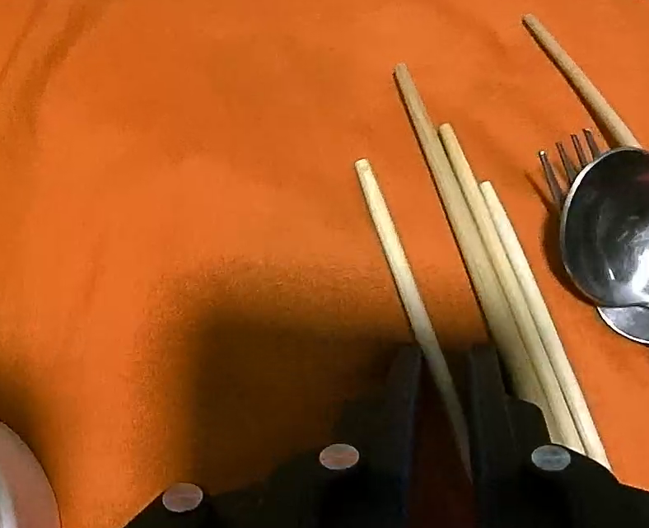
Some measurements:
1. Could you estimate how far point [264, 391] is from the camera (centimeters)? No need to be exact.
12
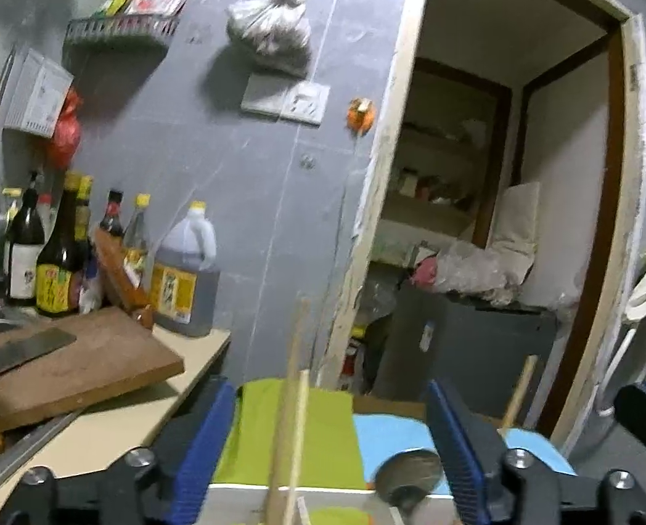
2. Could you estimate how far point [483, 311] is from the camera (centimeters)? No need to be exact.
117
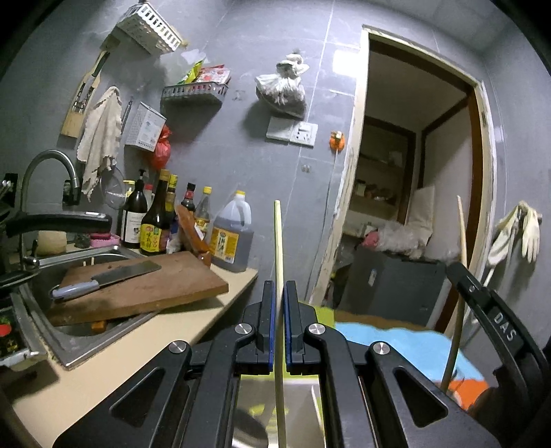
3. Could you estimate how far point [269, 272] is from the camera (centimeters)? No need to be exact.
74
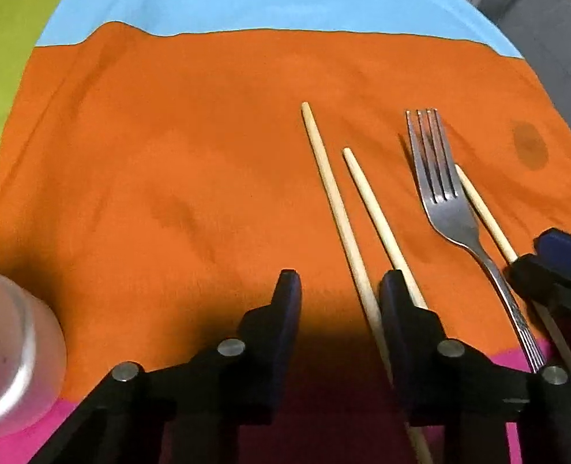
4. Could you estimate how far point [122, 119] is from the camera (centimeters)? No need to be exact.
15
